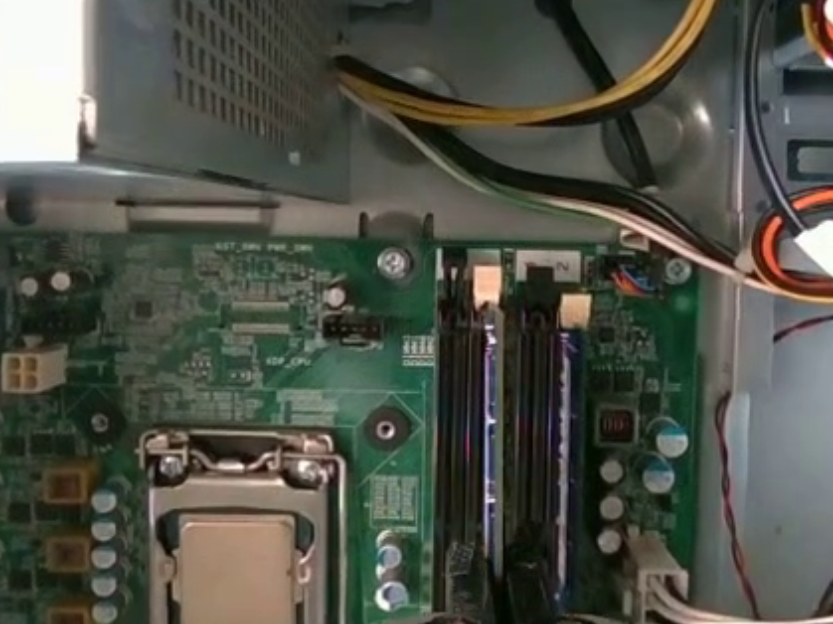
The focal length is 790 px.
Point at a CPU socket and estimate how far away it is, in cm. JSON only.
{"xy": [235, 565], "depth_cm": 20.1}
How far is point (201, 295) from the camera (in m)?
0.204
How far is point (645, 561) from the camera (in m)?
0.186
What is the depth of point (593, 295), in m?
0.203
